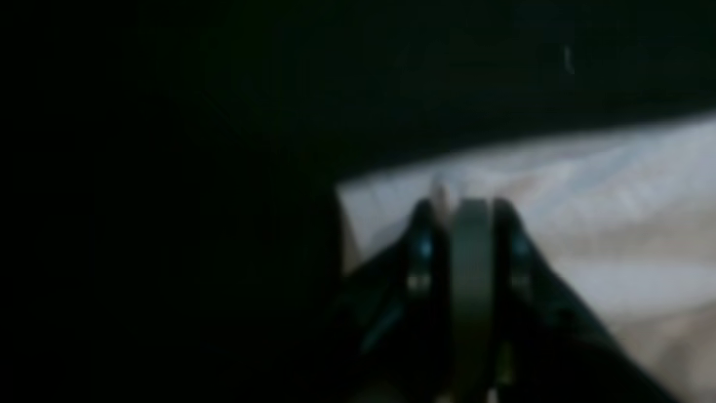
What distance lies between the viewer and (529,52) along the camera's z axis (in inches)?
6.83

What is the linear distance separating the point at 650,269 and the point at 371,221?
0.310ft

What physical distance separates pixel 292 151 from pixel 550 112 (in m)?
0.088

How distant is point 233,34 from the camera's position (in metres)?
0.195

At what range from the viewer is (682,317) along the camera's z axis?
15.9 cm

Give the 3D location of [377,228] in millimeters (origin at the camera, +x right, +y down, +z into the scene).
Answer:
(7, 9, 181)

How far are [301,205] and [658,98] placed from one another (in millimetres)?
125

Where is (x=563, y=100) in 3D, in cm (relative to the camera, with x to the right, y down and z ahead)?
(6.8, -3.4, 17.0)

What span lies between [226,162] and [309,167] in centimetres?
2.8

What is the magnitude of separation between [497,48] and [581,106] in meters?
0.034

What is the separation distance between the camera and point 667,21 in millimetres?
164

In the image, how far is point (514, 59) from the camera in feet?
0.573

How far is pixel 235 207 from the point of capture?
193 mm

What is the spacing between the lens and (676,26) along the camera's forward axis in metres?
0.164

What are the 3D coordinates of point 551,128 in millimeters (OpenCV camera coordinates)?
(64, -24, 171)

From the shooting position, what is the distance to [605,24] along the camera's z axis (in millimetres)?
168

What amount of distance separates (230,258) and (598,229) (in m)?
0.125

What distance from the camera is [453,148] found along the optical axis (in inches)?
7.00
